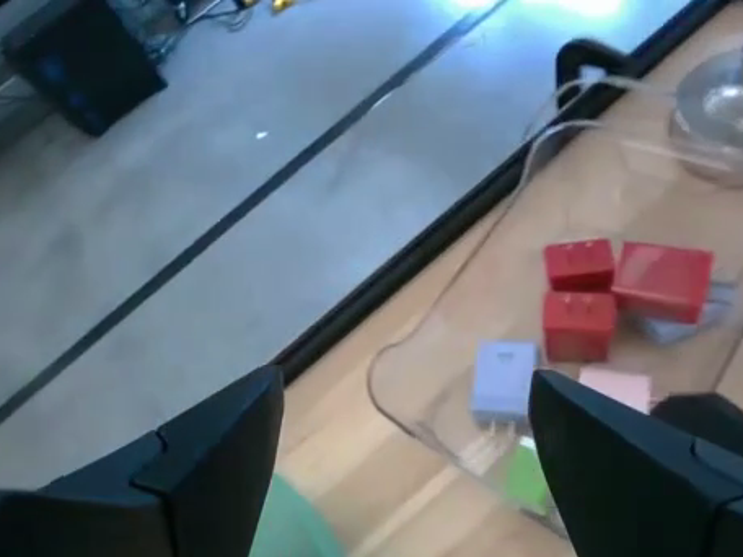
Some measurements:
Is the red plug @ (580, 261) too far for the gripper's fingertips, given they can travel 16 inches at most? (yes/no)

No

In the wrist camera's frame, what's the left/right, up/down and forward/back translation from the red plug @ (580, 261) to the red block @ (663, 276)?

1.8 inches to the right, 0.4 inches down and 0.9 inches back

